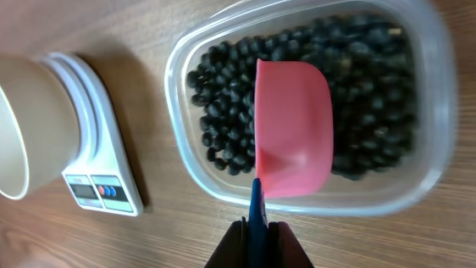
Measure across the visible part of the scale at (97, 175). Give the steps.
Actual size ~ 21.8 cm
Edges: (59, 53), (109, 212)
Apparent size = sqrt((109 - 59)**2 + (212 - 53)**2) = 167 px
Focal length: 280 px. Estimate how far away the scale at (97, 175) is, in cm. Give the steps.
Depth = focal length * actual size / apparent size = 280 * 21.8 / 167 = 36.6 cm
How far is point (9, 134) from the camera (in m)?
0.359
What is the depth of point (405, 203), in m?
0.131
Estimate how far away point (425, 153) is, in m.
0.126
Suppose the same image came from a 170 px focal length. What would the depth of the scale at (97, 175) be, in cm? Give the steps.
Depth = focal length * actual size / apparent size = 170 * 21.8 / 167 = 22.2 cm
